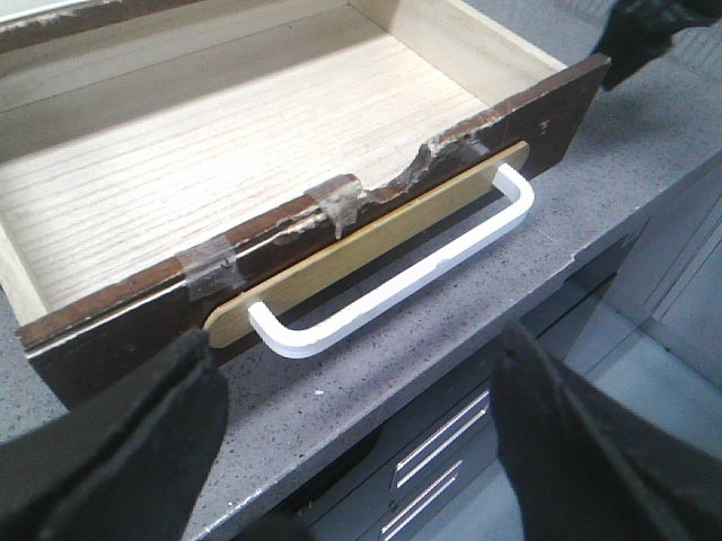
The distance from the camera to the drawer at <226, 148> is 13.5 in.
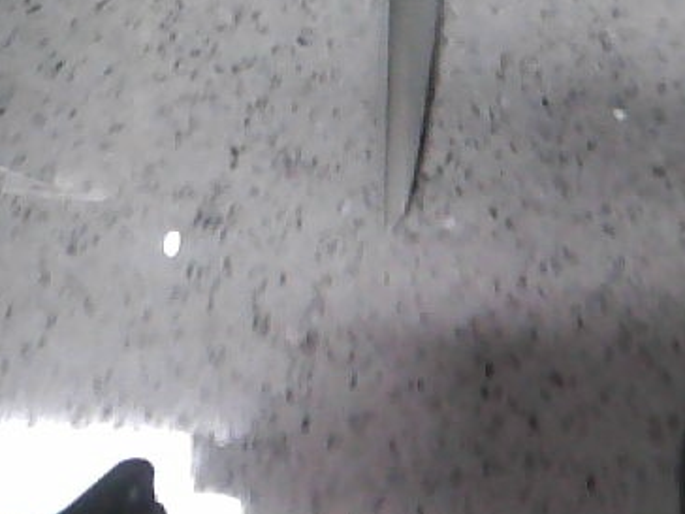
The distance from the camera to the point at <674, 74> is 8.5 in.
